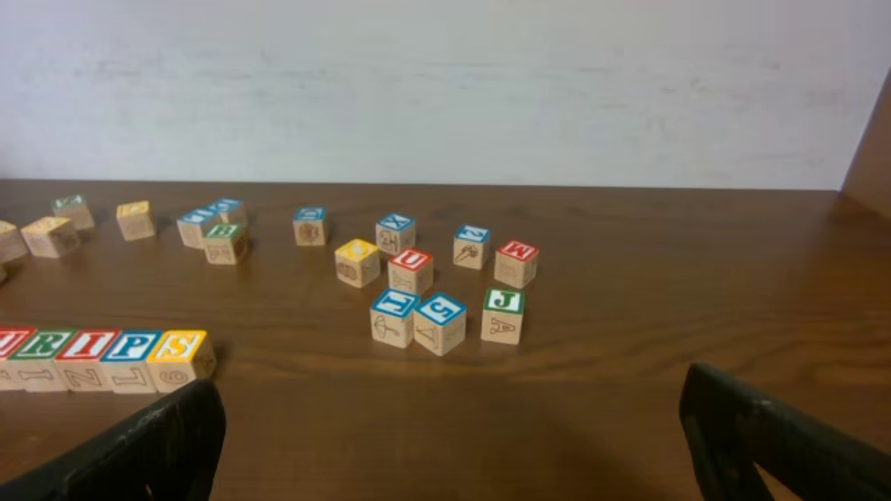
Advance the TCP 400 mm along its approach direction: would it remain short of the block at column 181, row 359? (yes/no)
no
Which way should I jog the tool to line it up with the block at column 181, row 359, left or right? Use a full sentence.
To grasp the block at column 181, row 359, the jaws have to slide left.
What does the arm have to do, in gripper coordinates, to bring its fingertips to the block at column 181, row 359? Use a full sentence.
Measured from the fingertips in the gripper's frame, the block at column 181, row 359 lies 171 mm left, 117 mm down and 164 mm forward.
